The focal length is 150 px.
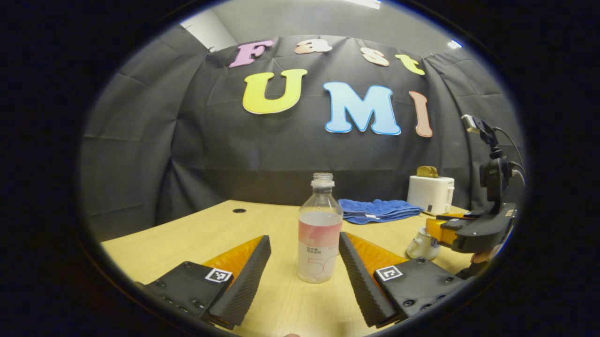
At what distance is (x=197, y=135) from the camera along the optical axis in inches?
27.75

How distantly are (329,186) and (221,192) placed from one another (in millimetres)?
723

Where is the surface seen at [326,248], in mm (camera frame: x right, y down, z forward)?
(35, 124, 182)

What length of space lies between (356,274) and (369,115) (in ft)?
2.48

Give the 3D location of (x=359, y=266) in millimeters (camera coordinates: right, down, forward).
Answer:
(42, 78, 81)

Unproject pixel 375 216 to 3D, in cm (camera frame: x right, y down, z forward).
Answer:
(27.5, 19.1, 48.5)

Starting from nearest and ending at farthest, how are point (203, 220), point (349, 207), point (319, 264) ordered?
point (319, 264), point (203, 220), point (349, 207)

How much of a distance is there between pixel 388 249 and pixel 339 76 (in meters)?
0.90

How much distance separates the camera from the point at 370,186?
65.9 cm

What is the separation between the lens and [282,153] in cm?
68.7

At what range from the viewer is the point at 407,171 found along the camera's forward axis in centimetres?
64.7

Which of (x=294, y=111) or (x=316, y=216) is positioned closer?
(x=316, y=216)

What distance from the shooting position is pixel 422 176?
550 mm

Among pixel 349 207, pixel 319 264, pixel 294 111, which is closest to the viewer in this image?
pixel 319 264

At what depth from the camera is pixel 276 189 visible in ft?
2.32

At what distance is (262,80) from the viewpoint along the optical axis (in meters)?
0.69

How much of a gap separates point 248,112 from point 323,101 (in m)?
0.39

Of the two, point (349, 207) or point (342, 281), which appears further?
point (349, 207)

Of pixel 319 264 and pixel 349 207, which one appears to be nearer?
pixel 319 264

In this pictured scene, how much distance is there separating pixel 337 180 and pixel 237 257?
2.005 feet

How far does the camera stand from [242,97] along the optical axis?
0.70m

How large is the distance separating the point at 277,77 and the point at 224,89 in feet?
1.10

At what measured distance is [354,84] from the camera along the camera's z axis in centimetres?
65.1
